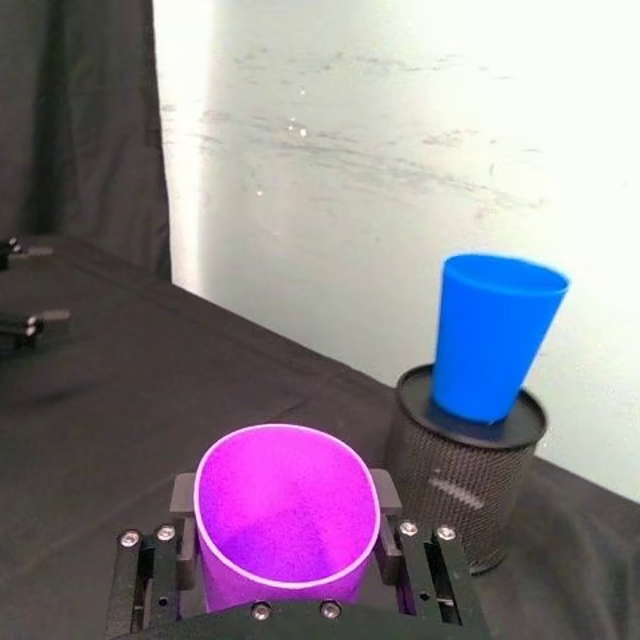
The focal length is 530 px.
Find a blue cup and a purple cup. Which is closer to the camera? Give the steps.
Blue cup: pixel (500, 300), depth ≈ 25.5 cm
Purple cup: pixel (287, 507), depth ≈ 16.9 cm
Comparison: 16.9 < 25.5
Answer: purple cup
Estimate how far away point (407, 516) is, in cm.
31.6
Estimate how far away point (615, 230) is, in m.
0.58
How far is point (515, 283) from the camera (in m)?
0.30
